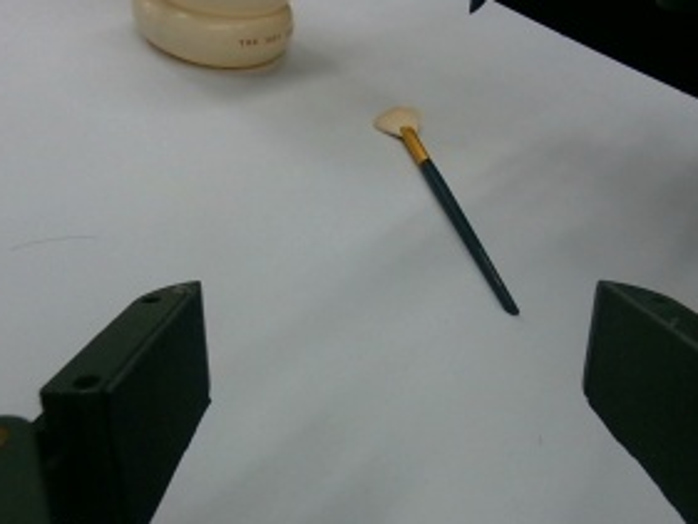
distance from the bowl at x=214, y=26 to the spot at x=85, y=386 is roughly 11.5 inches
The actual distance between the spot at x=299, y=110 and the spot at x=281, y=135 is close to 1.2 inches.
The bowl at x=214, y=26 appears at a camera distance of 12.4 inches.
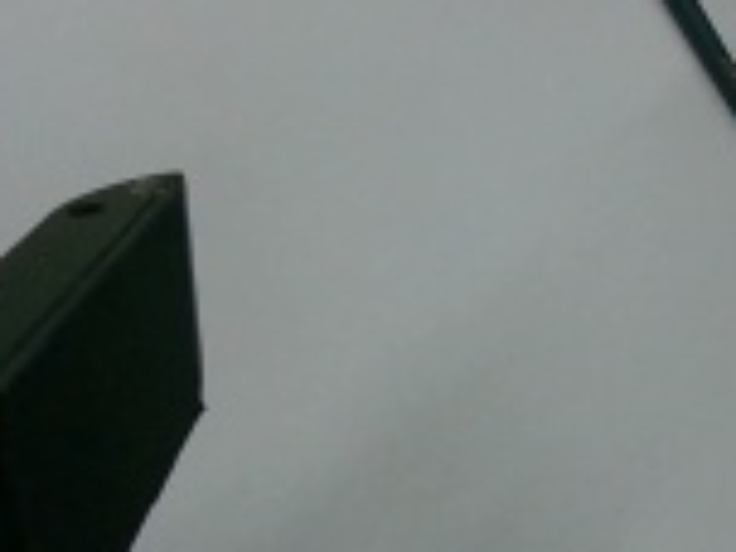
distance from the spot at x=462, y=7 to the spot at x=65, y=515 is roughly 7.8 inches
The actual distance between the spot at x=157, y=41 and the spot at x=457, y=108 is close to 2.6 inches.
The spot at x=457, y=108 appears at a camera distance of 9.1 inches.
